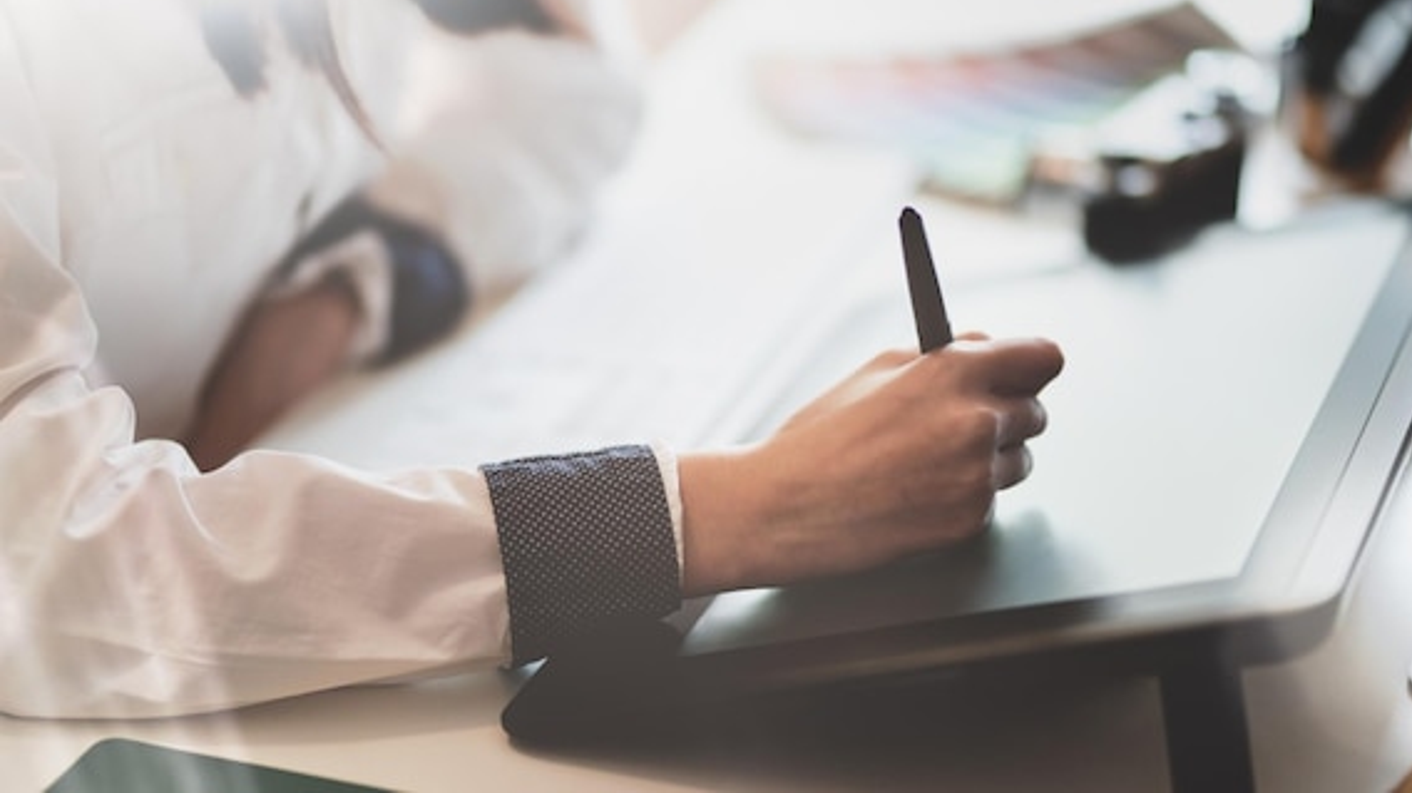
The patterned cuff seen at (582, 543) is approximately eight centimetres in width.
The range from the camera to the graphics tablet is one hundred fourteen centimetres.
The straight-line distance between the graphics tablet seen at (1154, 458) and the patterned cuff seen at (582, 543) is twenty-four centimetres.
